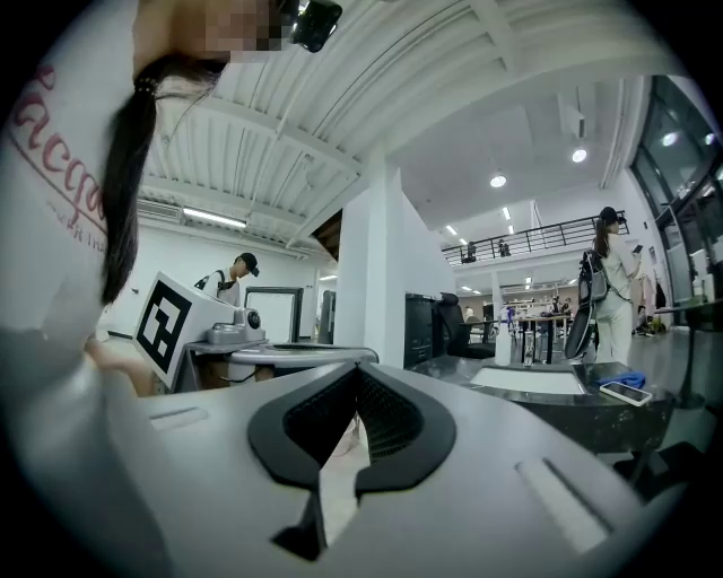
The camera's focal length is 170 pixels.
> Is the point at x=504, y=335 or is the point at x=510, y=210 the farther one from the camera?
The point at x=510, y=210.
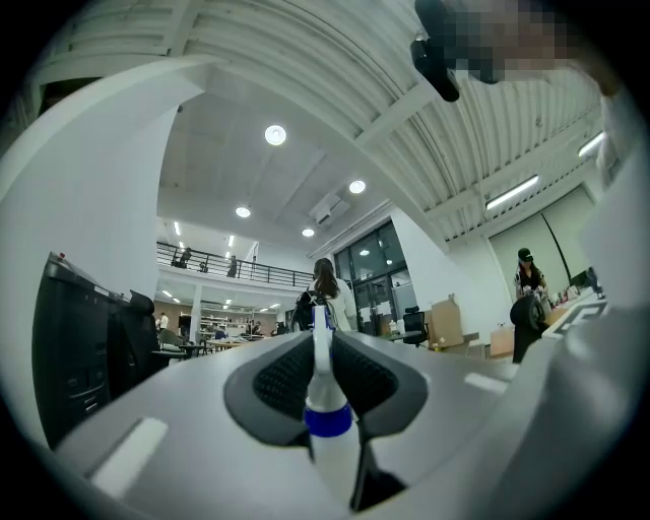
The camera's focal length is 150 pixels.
> Is the point at x=242, y=185 or is the point at x=379, y=245 the farther one from the camera?
The point at x=379, y=245.
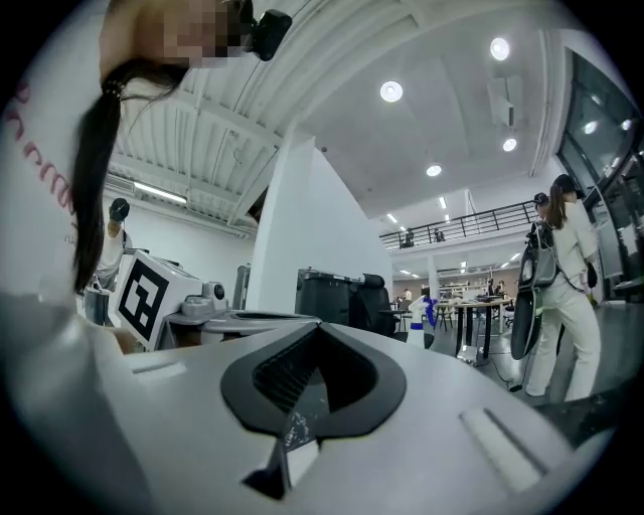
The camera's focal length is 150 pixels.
> Is the point at x=384, y=161 or is the point at x=246, y=185 the farther one from the camera?
The point at x=384, y=161.
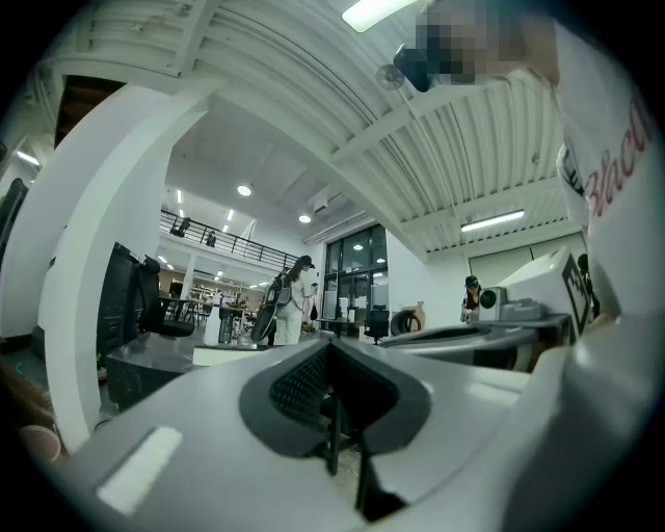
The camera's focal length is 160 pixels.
> Is the point at x=300, y=177 or is the point at x=349, y=177 the farther one from the camera?
The point at x=300, y=177.
